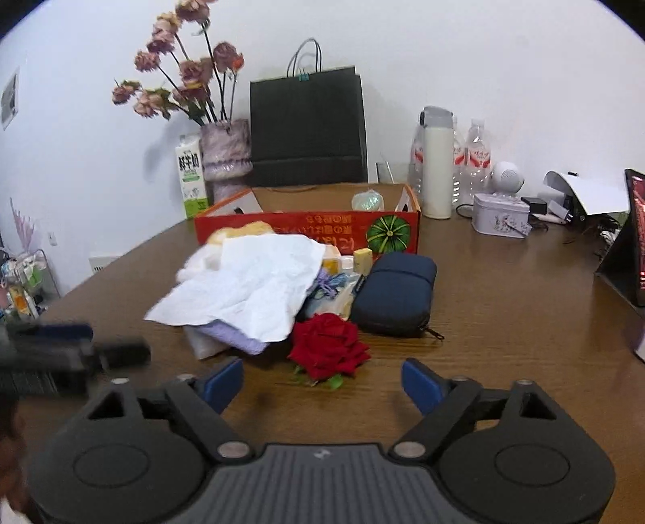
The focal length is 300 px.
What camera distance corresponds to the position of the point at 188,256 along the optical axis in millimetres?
473

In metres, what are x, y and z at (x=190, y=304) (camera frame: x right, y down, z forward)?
(-0.106, 0.013, 0.222)

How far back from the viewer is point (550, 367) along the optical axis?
0.194 metres

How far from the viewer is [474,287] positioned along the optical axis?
0.318 metres

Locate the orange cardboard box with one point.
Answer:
[306, 230]

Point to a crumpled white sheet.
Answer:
[250,286]

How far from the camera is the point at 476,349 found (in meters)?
0.228

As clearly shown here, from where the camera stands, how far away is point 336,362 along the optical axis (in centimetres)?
20.6

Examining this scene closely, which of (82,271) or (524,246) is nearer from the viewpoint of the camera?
(524,246)

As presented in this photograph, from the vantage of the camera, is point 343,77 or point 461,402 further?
point 343,77

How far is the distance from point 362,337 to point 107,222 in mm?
1176

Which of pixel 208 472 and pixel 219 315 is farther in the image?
pixel 219 315

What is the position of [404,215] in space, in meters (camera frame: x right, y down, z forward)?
(0.100, -0.091, 0.352)

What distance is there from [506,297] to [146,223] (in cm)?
105.7

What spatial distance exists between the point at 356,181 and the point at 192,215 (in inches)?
17.32

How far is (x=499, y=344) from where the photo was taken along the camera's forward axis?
23.0 cm

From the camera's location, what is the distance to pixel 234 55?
455mm

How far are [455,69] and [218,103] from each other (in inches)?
22.39

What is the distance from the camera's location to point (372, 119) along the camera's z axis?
0.621 m

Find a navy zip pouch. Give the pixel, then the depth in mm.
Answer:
(397,296), 261 mm
